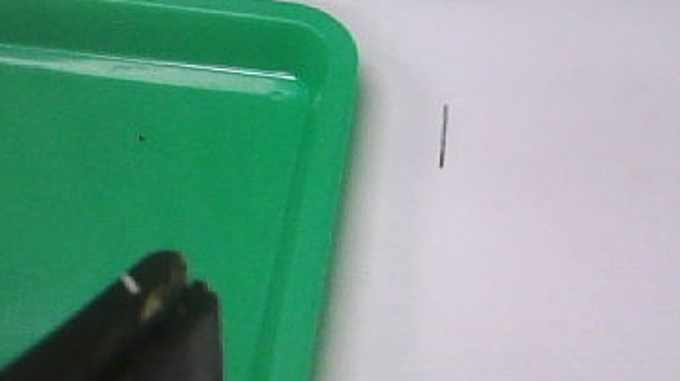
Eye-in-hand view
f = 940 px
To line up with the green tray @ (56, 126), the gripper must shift left.
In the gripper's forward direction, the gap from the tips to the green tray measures 295 mm.
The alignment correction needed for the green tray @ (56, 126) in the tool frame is 188 mm to the left and 112 mm down.
